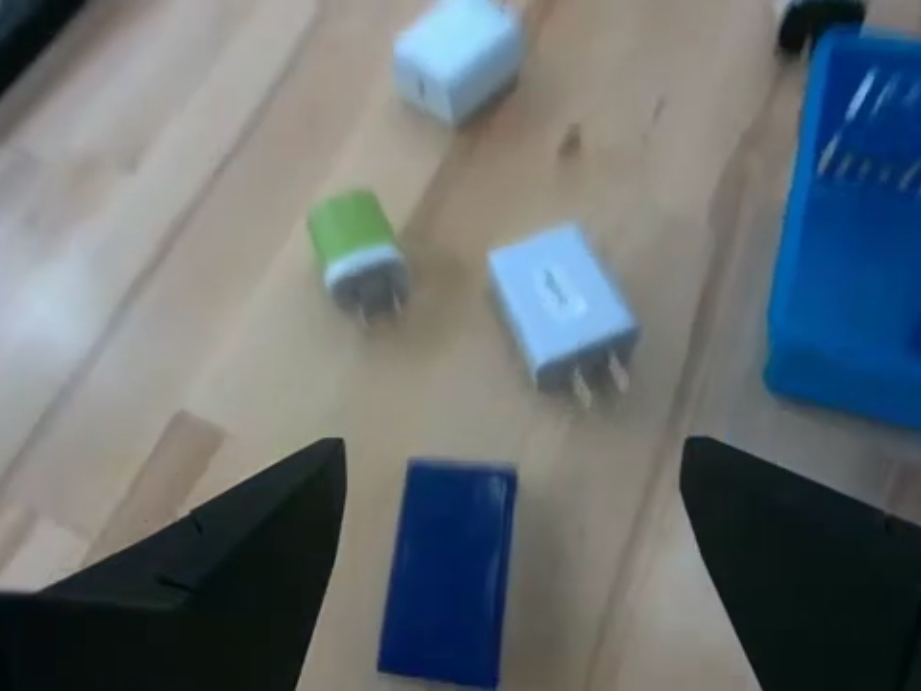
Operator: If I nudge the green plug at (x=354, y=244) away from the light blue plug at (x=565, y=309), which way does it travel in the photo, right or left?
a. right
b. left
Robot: b.
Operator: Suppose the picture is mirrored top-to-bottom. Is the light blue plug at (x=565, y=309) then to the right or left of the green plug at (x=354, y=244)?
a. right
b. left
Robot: a.
